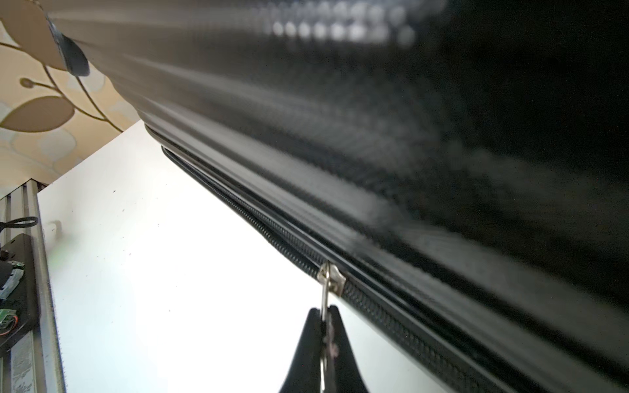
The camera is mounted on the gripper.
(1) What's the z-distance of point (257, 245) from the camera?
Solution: Around 23.8 cm
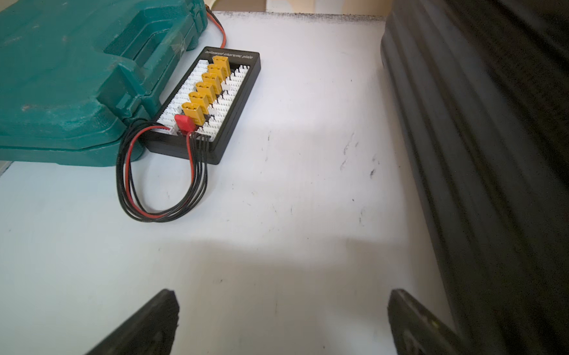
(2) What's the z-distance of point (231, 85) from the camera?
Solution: Around 21.9 cm
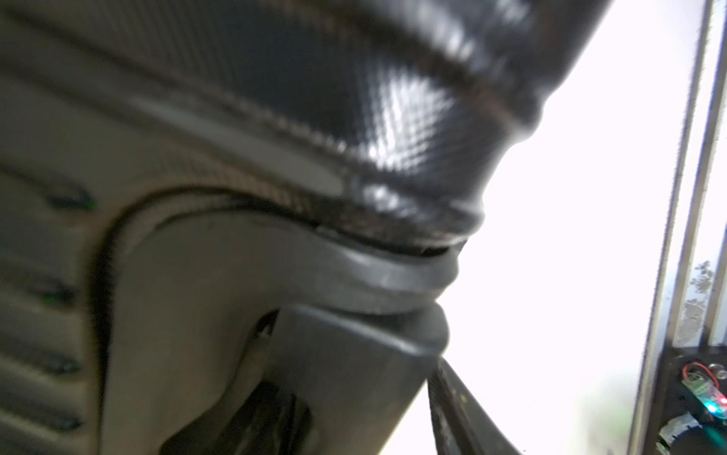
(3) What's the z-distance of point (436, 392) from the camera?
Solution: Around 8.4 cm
